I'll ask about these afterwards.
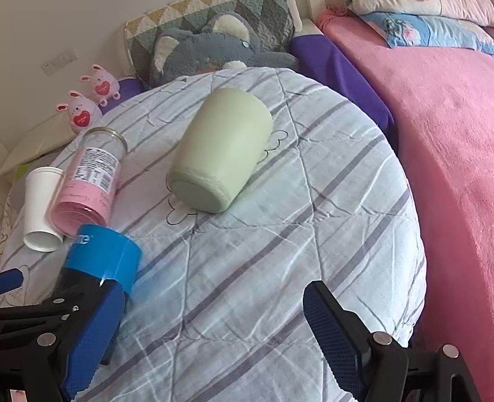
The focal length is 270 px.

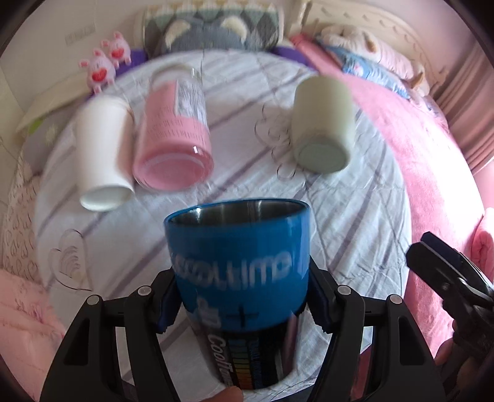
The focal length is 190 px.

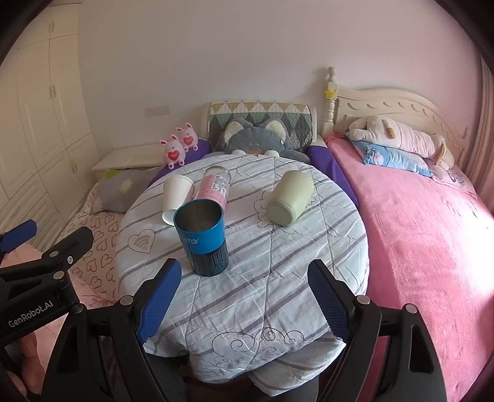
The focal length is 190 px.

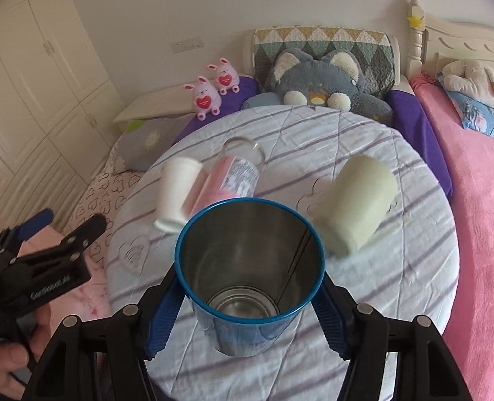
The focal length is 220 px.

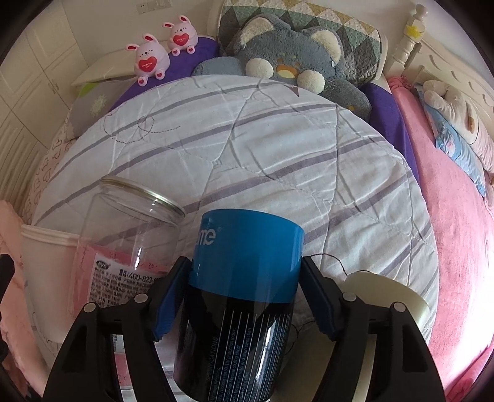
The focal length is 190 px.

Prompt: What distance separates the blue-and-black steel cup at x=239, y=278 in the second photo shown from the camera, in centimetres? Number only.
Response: 6.6

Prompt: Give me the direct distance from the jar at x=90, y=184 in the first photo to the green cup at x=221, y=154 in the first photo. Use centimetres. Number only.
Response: 14.5

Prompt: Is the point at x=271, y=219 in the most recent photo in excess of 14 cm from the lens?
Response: Nope

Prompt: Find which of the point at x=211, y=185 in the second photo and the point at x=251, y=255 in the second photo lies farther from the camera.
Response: point at x=211, y=185 in the second photo

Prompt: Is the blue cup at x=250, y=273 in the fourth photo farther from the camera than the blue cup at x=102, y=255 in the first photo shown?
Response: Nope

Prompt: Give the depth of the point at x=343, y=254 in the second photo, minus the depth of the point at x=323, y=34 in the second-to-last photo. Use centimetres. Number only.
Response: -59.6

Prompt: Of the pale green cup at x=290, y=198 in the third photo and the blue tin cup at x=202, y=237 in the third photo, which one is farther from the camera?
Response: pale green cup

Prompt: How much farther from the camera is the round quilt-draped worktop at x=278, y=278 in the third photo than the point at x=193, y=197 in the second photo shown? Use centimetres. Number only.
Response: 10.5

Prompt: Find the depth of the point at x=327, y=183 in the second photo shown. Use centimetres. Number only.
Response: 19.6

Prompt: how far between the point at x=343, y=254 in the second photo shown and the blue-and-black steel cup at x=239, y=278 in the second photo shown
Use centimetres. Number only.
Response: 14.3

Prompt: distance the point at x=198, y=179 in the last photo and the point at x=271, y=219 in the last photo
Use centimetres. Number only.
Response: 9.1

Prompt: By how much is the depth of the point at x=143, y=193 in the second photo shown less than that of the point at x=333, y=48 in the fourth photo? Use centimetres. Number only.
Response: 58.6

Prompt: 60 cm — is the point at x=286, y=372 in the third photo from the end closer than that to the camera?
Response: Yep

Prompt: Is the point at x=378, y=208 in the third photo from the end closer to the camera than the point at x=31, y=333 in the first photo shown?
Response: Nope

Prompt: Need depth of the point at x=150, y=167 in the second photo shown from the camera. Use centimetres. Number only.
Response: 13.6

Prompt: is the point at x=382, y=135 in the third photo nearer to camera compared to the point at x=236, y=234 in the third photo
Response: Nope

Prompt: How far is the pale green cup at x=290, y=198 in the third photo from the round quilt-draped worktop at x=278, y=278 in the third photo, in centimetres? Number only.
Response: 14.6

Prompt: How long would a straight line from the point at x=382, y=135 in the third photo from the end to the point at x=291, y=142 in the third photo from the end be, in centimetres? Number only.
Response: 61.7

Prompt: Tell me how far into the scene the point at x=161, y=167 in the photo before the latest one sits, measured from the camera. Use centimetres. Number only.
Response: 42.1

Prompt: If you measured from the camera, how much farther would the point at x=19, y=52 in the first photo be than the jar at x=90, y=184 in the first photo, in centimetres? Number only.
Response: 69.8

